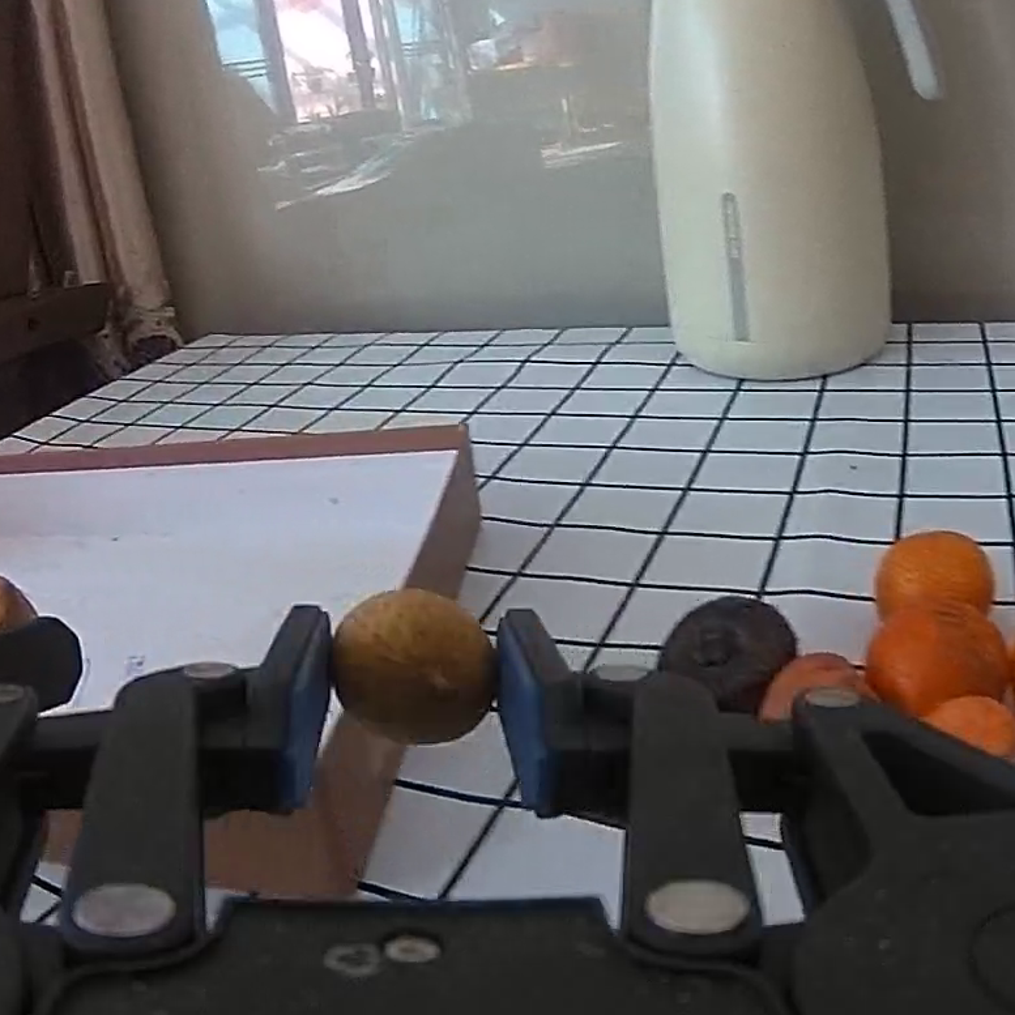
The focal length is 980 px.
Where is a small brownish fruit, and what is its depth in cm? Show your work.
Position in the image: (412, 660)
Edges: (414, 589), (414, 743)
Apparent span = 743 − 589 = 154 px
True span ≈ 2.1 cm
Depth = focal length × true span / apparent span = 980 × 2.1 / 154 = 13.4 cm
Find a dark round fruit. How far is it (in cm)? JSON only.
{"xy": [732, 648], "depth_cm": 25.3}
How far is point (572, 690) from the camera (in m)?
0.101
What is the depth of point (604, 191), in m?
0.657
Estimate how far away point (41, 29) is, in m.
0.781
